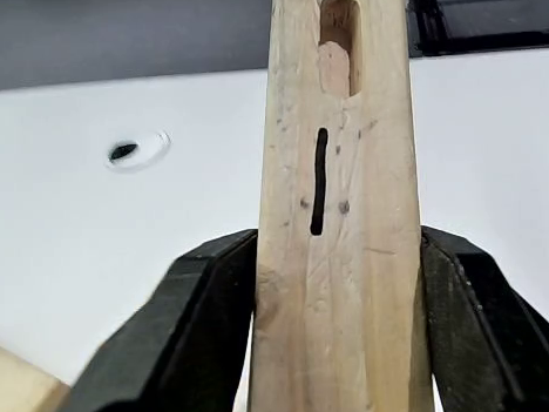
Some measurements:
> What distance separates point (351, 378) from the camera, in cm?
About 7.6 centimetres.
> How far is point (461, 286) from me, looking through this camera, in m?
Point (461, 286) sits about 0.062 metres away.
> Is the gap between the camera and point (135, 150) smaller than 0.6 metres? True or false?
true
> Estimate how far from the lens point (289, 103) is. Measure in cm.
Estimated at 10.2 centimetres.
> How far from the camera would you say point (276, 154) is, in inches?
It's 3.9 inches away.
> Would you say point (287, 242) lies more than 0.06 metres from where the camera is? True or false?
true
